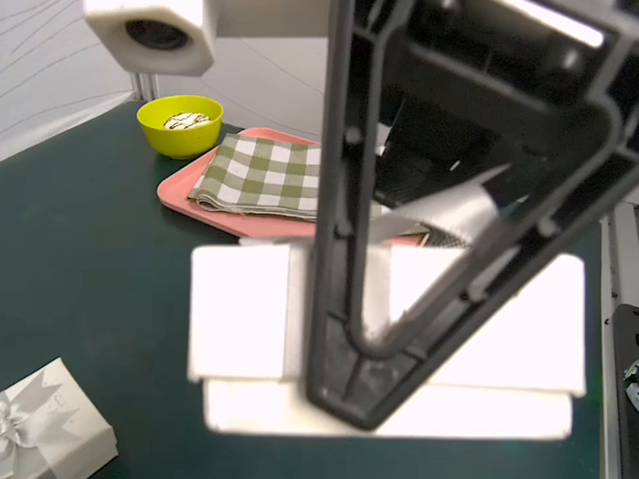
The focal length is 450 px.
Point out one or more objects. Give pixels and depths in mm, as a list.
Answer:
- white lift-off lid jewelry box (501, 336): 83 mm

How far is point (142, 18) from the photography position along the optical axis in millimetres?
105

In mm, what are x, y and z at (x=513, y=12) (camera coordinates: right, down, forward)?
(31, -34, 75)

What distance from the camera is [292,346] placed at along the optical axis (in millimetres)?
85

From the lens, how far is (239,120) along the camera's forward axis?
0.756 metres

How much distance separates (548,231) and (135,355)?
0.345 meters

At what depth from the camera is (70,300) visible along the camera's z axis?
39.3 cm

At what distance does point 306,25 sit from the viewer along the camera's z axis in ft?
0.394

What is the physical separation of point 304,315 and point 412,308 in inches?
0.81

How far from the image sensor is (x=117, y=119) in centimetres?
69.5

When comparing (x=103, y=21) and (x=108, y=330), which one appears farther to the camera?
(x=108, y=330)

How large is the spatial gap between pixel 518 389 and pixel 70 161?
2.082 feet

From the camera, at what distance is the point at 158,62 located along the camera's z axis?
123 mm

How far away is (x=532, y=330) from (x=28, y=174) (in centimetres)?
63.2

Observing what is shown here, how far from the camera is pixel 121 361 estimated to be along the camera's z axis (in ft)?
1.132

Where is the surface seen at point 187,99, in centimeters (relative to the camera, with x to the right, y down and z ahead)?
(-18.8, -18.3, 63.3)

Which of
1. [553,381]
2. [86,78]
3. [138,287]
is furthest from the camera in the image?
[86,78]

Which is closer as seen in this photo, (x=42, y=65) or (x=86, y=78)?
(x=42, y=65)
